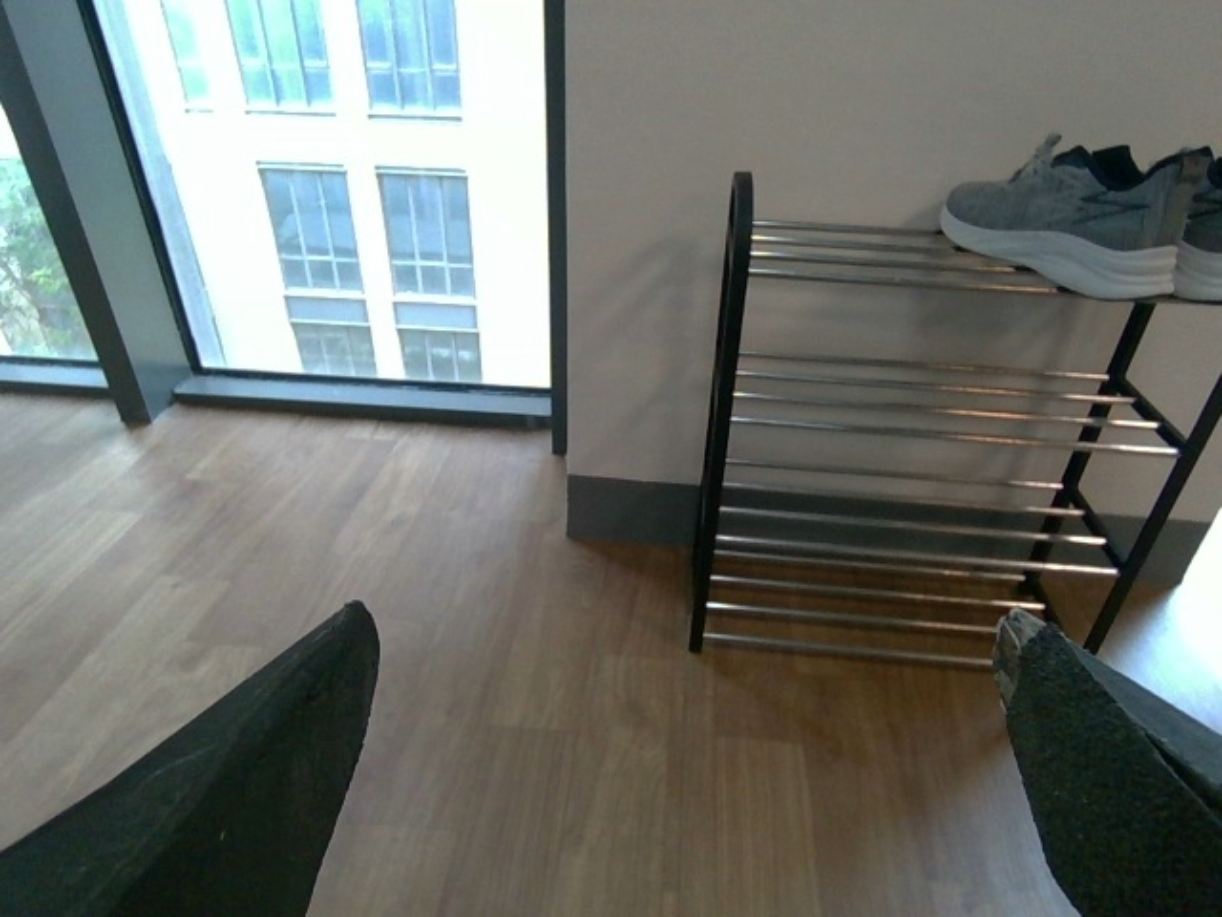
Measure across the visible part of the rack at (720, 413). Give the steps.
Real size ≈ 49.6 cm
Opposite edges: (710, 410), (1196, 461)
Size in the image = √((1196 − 710)² + (461 − 410)²) = 489 px
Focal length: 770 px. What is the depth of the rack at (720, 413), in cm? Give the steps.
Depth = focal length × real size ÷ size in the image = 770 × 49.6 ÷ 489 = 78.1 cm
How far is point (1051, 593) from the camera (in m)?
0.984
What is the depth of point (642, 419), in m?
1.034
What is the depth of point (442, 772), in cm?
74.0
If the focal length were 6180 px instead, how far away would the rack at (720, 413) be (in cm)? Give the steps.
Depth = focal length × real size ÷ size in the image = 6180 × 49.6 ÷ 489 = 626.8 cm
